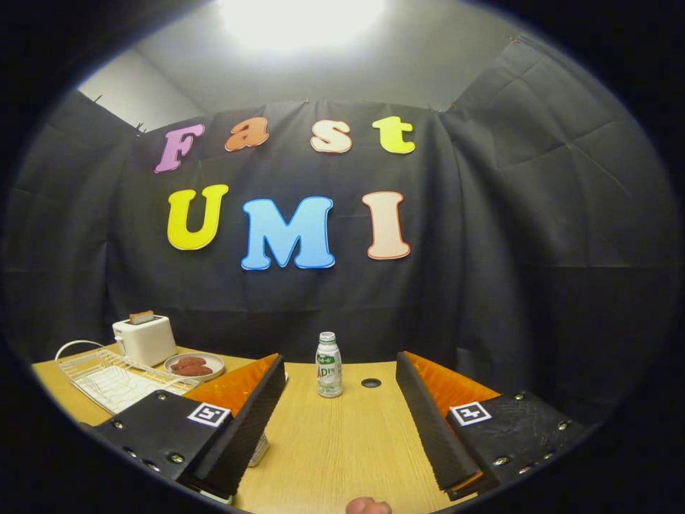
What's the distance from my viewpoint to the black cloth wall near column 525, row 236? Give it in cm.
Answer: Looks like 55.1cm.
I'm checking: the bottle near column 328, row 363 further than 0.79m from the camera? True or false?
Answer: False
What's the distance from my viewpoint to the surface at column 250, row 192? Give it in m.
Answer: The camera is 0.814m from the surface at column 250, row 192.
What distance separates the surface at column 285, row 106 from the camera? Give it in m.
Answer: 0.869m or so.
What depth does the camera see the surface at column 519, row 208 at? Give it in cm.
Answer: 56.8cm.
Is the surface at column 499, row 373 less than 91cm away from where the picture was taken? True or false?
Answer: True
